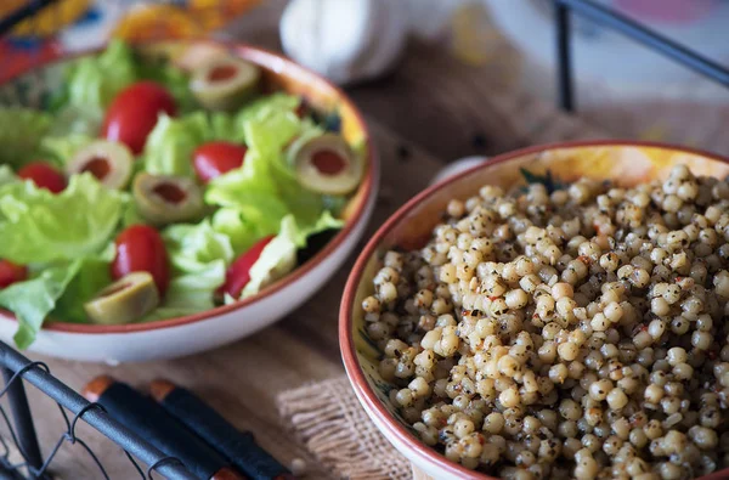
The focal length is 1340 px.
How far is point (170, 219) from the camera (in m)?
0.46
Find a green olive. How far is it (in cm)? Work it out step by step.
Position in the image: (124, 300)
Opposite edges: (89, 316), (156, 287)
Size in pixels = √((156 - 89)² + (316 - 287)²) = 73 px
True size ≈ 2.3 cm
Distance = focal length · true size / size in pixels = 1340 · 2.3 / 73 = 42.2 cm
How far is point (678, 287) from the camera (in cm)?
35.3
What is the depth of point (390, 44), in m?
0.53
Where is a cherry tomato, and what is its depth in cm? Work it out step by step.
Position in the image: (136, 113)
Opposite edges: (107, 139), (163, 88)
Size in pixels = √((163 - 107)² + (139 - 88)²) = 76 px
True size ≈ 2.8 cm
Distance = focal length · true size / size in pixels = 1340 · 2.8 / 76 = 49.4 cm
